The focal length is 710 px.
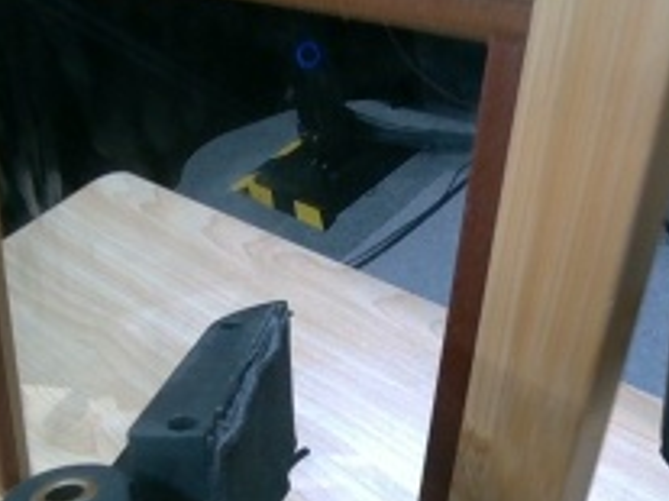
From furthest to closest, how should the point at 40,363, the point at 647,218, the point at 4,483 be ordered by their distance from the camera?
1. the point at 4,483
2. the point at 40,363
3. the point at 647,218

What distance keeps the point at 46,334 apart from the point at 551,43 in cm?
19.9

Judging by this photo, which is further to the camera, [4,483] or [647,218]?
[4,483]

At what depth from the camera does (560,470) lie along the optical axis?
93 mm

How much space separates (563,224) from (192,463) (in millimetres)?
52

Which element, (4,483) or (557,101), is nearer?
(557,101)

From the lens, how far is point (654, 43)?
0.075 metres

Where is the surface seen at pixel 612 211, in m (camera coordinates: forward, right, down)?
(0.082, 0.033, -0.005)

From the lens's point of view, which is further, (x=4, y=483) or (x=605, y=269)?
(x=4, y=483)

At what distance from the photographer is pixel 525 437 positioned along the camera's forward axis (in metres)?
0.096

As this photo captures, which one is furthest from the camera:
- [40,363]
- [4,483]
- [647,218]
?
[4,483]

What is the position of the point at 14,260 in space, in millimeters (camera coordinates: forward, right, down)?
(238, -101, 4)

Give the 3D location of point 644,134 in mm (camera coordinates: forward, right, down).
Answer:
(78, 36, -13)

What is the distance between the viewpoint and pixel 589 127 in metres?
0.082

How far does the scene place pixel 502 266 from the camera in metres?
0.094

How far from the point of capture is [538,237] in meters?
0.089

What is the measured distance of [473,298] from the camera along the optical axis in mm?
98

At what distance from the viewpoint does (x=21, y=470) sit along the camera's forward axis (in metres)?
0.271

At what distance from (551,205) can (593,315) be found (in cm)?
1.5

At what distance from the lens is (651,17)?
0.247 feet

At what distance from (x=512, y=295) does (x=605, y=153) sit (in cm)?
2.3
